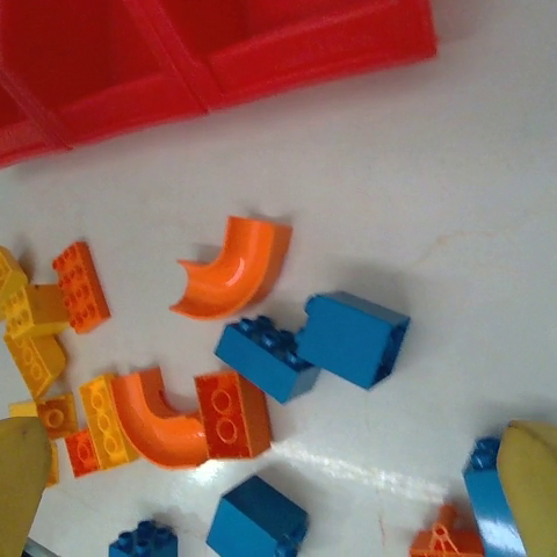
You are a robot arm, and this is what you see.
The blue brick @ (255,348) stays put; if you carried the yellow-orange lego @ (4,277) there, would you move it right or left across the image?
right

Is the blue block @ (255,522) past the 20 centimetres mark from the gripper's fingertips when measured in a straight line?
nope

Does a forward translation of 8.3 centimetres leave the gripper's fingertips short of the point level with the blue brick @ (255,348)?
yep

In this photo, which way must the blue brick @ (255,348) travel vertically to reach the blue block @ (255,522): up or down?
down

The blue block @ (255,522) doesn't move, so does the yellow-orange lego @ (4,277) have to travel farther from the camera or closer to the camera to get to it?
closer

